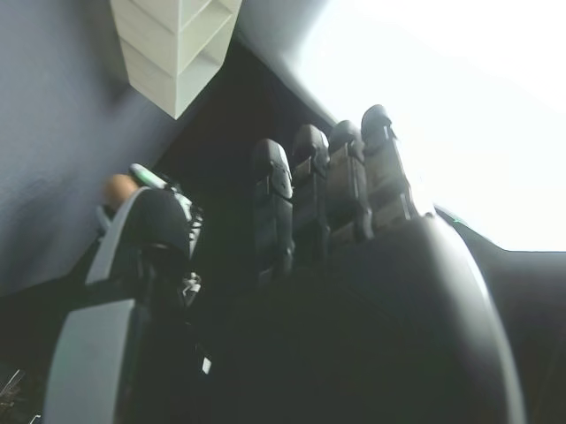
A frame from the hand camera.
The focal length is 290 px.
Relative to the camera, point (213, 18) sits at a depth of 338mm.
